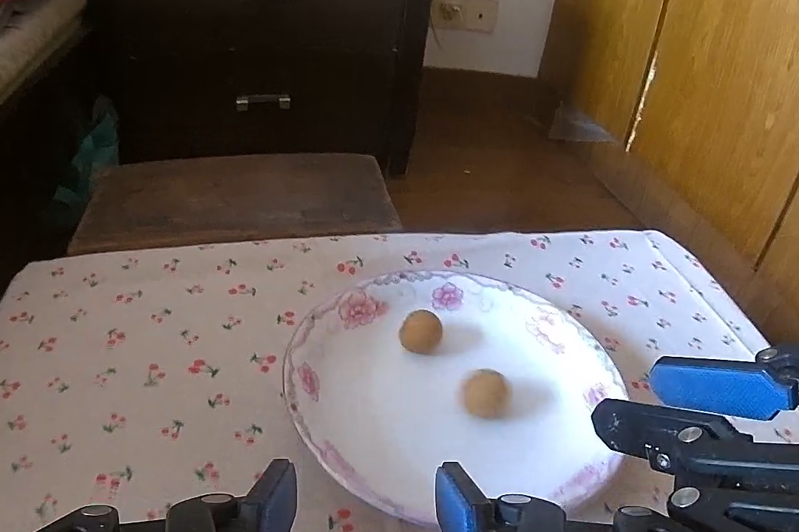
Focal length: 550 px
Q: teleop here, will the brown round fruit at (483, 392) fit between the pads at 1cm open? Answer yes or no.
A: No.
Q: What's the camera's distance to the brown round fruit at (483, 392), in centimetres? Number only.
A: 29.2
